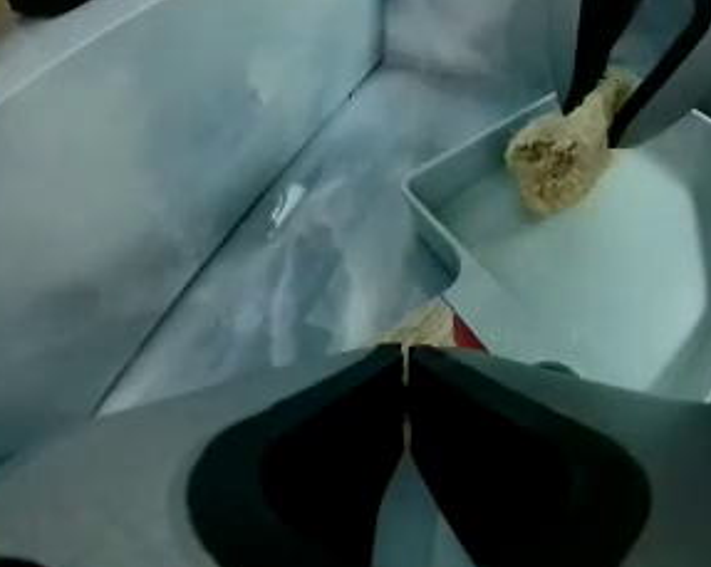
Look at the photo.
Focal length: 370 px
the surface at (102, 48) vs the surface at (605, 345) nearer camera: the surface at (102, 48)
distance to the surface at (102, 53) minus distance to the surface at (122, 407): -7.8 cm
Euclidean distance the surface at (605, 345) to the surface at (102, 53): 23.3 cm
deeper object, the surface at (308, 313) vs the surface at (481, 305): the surface at (308, 313)
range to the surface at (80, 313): 14.0 cm
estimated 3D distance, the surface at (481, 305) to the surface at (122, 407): 16.8 cm
